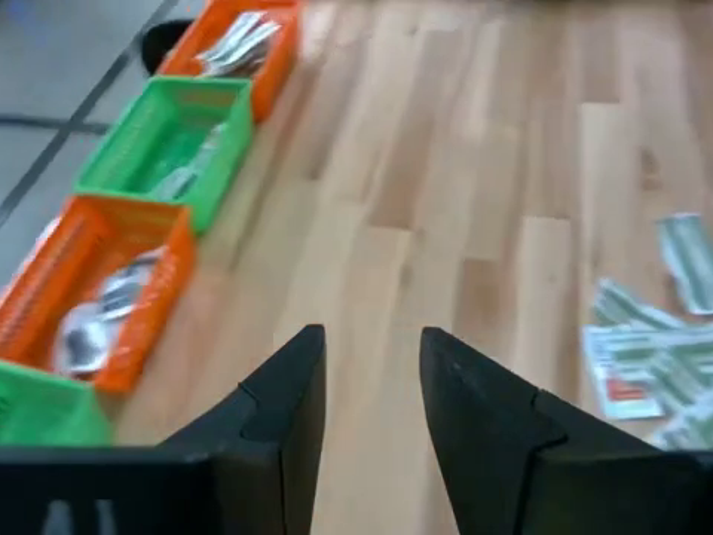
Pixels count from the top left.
If the green-striped packet at (691, 254) switched sides relative to the gripper, would it end up on the camera's right?
A. yes
B. no
B
Taking x to grow rightward, would the offset dx = x_centre - x_object for the green-striped packet at (691, 254) be negative or positive?
A. negative
B. positive
A
Is it false that the orange basket at (110, 228) sits left of the photo's centre?
A. yes
B. no
B
